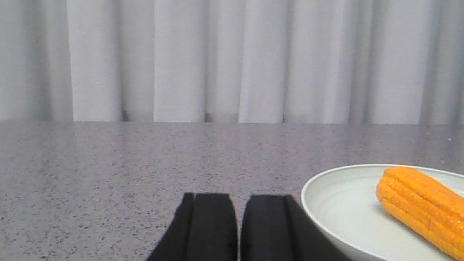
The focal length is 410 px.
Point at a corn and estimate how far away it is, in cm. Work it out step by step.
Pixel: (460, 226)
Edge pixels: (432, 244), (461, 196)
Size in the image = sqrt((461 - 432)**2 + (244 - 196)**2) = 56 px
Physical size ~ 4.4 cm
Distance from the camera = focal length * physical size / size in the image = 410 * 4.4 / 56 = 32.2 cm
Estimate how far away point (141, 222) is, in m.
0.371
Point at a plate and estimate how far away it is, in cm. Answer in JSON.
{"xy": [339, 201], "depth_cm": 40.5}
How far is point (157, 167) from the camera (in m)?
0.509
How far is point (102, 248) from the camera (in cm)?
32.8
